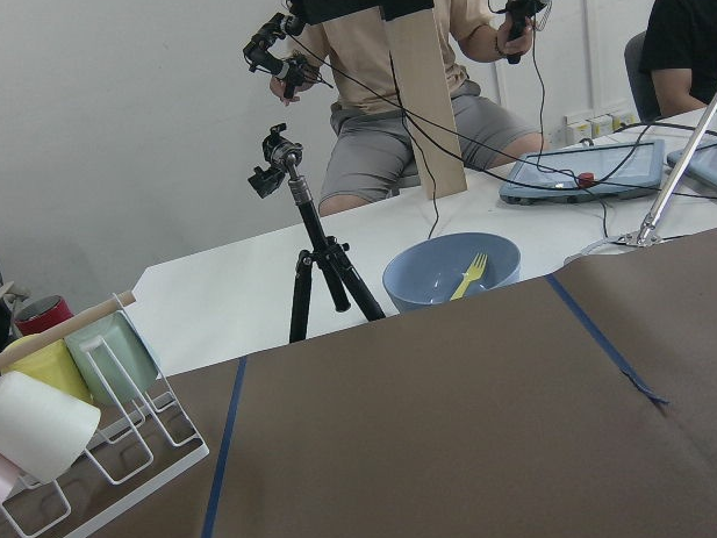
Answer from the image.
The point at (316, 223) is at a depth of 69.2 centimetres.
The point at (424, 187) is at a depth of 123.6 centimetres.
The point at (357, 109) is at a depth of 157.1 centimetres.
